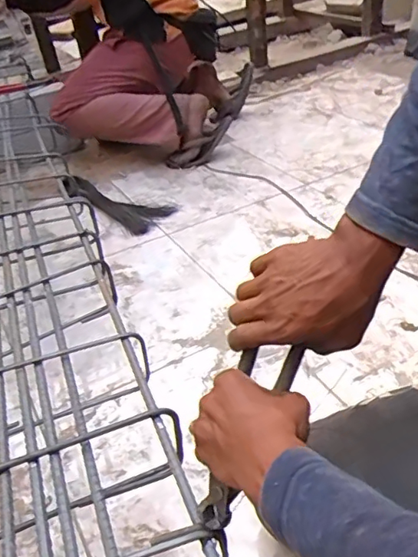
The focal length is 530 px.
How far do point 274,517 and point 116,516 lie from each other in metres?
0.391

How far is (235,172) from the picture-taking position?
59.62 inches

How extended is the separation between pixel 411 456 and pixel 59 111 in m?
1.372

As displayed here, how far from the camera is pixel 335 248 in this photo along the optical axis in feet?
1.328

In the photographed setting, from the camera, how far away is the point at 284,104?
1938 mm

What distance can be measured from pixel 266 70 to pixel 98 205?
3.665 feet

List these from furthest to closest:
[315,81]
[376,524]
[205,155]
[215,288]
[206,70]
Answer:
[315,81] → [206,70] → [205,155] → [215,288] → [376,524]

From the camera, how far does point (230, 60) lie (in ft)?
7.910

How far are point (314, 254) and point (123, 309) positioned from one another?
2.192 feet

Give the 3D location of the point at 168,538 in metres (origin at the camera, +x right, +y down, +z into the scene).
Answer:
(-0.034, 0.217, 0.437)

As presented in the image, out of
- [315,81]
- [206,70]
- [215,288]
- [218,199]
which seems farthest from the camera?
[315,81]

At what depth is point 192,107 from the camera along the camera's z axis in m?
1.504

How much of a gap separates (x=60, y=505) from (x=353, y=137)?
4.721ft

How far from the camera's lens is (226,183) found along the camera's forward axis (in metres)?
1.453

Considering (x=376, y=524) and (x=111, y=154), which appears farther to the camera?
(x=111, y=154)

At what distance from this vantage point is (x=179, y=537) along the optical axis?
1.441 feet

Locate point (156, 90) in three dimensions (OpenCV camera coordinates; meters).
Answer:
(-0.156, -0.556, 1.597)

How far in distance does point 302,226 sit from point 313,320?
2.683 feet

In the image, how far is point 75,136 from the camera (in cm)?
156.0

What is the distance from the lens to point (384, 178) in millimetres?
383

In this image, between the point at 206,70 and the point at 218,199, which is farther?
the point at 206,70

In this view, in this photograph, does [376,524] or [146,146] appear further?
[146,146]

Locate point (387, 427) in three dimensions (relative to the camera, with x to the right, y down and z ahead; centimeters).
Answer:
(16.2, 13.5, 47.7)
